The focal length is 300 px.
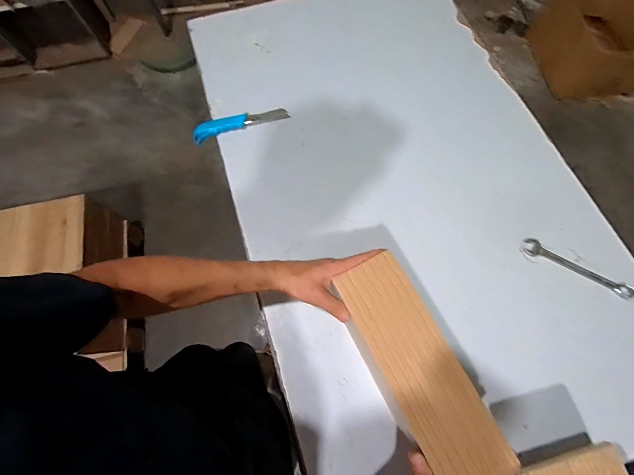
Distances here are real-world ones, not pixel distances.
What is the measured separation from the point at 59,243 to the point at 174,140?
2.941ft

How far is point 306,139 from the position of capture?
69.6 centimetres

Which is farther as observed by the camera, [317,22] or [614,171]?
[614,171]

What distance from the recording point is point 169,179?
1777 millimetres

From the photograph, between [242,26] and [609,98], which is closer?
[242,26]

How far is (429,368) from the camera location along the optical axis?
38.5 centimetres

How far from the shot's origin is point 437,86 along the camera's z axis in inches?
29.14

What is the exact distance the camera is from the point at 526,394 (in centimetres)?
50.5

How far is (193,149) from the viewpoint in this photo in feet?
5.81

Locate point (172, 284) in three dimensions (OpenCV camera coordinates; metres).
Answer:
(-0.192, 0.062, 0.395)

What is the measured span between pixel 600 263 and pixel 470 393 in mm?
434

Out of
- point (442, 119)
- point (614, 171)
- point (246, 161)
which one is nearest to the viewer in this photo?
point (246, 161)

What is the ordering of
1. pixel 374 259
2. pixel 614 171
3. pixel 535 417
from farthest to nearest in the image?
pixel 614 171, pixel 535 417, pixel 374 259

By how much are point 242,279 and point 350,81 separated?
0.58 meters

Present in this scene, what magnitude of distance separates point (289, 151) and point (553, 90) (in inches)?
91.52

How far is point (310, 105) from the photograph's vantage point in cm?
69.0

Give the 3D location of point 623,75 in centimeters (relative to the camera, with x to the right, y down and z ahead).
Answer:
(196.4, -104.3, 191.2)

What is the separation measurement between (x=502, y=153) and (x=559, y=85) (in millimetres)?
1950

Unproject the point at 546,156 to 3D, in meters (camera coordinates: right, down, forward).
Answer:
(0.515, -0.183, 0.670)

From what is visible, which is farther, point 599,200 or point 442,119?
point 599,200

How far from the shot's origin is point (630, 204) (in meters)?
1.80

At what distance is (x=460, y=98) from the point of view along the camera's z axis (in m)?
0.73

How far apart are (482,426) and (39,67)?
2926 mm
